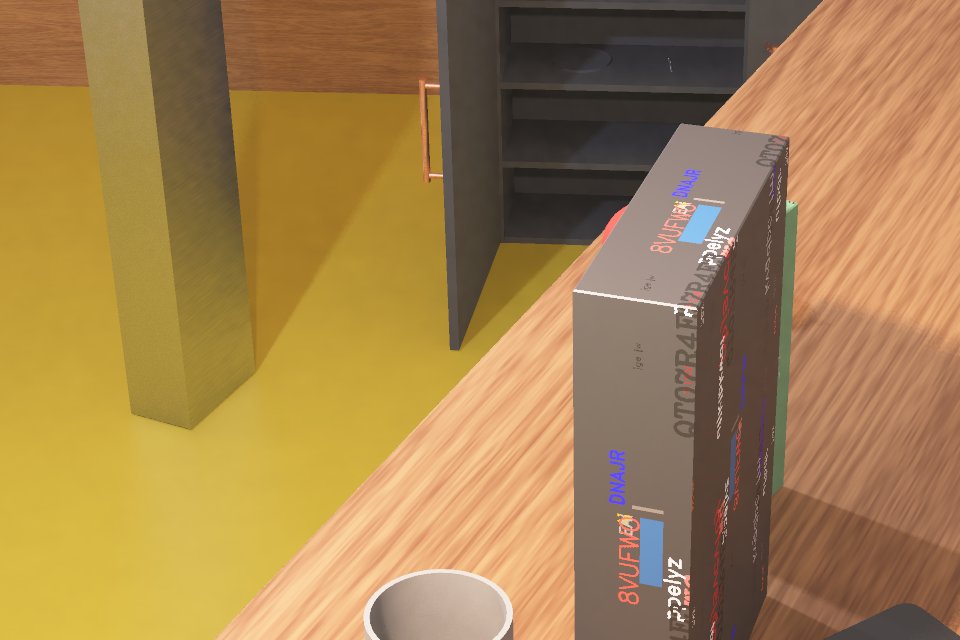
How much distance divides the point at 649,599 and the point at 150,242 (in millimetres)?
1918

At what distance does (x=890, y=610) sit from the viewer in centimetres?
120.5

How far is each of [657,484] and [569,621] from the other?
24.6cm

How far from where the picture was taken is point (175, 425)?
3.006 meters

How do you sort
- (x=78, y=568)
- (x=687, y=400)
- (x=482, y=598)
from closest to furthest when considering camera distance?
1. (x=687, y=400)
2. (x=482, y=598)
3. (x=78, y=568)

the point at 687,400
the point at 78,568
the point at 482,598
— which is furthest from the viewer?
the point at 78,568

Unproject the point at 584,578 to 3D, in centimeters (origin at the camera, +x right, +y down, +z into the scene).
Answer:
(5.0, 12.5, 103.5)

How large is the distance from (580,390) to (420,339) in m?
2.216

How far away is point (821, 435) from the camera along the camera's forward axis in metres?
1.376

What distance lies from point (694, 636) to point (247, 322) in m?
2.077

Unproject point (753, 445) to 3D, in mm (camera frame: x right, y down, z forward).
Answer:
(143, 66, 1121)

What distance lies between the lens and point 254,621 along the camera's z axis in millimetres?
1226

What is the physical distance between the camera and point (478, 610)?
1.098 m

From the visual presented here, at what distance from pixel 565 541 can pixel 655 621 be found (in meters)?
0.254

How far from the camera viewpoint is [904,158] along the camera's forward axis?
171.9 cm

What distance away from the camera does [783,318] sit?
1.257 meters

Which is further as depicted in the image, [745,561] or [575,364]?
[745,561]

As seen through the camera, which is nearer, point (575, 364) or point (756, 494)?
point (575, 364)

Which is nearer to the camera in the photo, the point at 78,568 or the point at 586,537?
the point at 586,537

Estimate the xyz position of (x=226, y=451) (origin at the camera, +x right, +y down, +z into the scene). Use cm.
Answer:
(-34.8, 18.1, 294.7)

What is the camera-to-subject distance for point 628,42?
11.224 ft

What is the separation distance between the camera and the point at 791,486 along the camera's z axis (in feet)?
4.355

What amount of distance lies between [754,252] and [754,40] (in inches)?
81.49
